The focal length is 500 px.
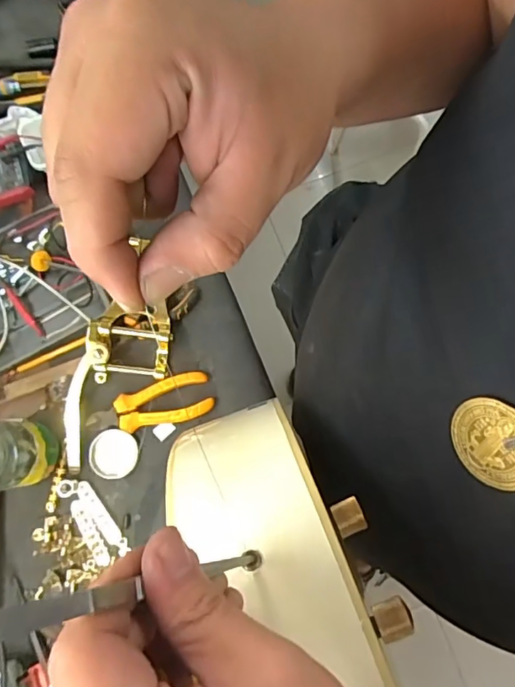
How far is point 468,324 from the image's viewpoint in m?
0.231

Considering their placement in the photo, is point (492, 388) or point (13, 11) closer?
point (492, 388)

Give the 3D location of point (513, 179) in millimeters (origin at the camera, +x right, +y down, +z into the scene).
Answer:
(102, -65, 192)

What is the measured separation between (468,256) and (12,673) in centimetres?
64.3

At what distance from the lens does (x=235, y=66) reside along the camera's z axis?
0.150m

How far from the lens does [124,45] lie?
0.444 feet

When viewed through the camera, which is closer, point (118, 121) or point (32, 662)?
point (118, 121)

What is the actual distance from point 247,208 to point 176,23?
0.055m

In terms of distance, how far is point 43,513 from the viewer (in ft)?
2.094

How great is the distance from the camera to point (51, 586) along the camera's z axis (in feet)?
1.935

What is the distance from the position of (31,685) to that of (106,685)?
0.545 meters

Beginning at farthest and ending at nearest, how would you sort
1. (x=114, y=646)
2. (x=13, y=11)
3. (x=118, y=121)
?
(x=13, y=11), (x=114, y=646), (x=118, y=121)

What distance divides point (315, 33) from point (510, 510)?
221 mm

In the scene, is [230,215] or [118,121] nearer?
[118,121]

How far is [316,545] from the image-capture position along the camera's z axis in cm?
25.0

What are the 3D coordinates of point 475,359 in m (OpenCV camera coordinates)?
(0.102, 0.007, 0.230)

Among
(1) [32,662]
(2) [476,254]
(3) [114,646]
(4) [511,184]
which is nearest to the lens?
(3) [114,646]

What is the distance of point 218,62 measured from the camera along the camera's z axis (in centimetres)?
14.6

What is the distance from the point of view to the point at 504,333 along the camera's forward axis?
0.701 ft

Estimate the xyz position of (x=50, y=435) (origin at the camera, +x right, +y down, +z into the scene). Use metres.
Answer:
(-0.253, 0.113, 0.634)

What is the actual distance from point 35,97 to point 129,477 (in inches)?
21.48

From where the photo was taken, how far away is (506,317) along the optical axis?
21.1 cm

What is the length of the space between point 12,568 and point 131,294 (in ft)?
1.871
